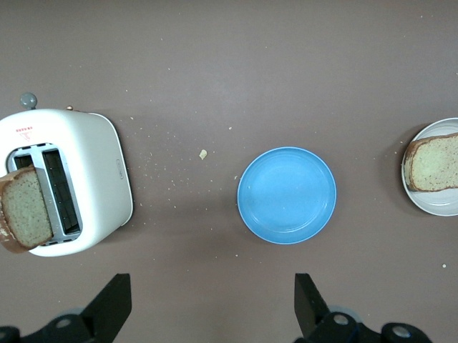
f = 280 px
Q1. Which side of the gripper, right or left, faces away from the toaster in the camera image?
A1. right

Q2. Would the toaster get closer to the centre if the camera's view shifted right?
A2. no

